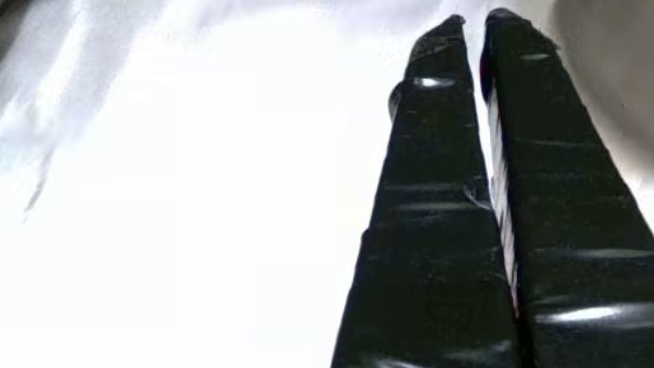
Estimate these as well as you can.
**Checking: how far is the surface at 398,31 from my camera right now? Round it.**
Depth: 50 cm.

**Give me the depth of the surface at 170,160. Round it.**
42 cm, roughly.

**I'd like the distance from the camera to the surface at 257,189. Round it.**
Close to 41 cm.

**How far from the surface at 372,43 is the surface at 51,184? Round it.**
approx 20 cm

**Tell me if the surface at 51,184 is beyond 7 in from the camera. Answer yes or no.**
yes

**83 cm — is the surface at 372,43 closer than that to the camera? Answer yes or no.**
yes

